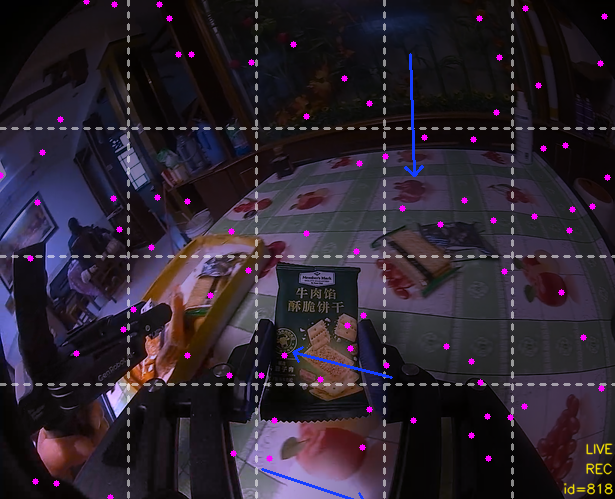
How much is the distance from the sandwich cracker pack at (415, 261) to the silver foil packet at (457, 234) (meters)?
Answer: 0.067 metres
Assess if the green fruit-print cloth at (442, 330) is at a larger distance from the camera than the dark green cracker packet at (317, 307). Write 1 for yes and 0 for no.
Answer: 1
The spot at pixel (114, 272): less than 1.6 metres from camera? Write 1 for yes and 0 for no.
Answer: 0
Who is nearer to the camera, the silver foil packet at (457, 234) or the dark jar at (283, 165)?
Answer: the silver foil packet
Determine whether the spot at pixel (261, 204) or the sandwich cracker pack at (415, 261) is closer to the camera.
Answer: the sandwich cracker pack at (415, 261)
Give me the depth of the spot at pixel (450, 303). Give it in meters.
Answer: 0.212 metres
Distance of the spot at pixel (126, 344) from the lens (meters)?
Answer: 0.111 metres
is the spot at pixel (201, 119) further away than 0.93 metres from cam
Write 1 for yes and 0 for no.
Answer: 1
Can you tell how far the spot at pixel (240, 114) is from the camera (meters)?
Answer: 1.262 metres
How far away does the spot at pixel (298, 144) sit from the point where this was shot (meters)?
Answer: 1.293 metres
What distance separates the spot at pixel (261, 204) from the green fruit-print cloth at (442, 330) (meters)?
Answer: 0.478 metres
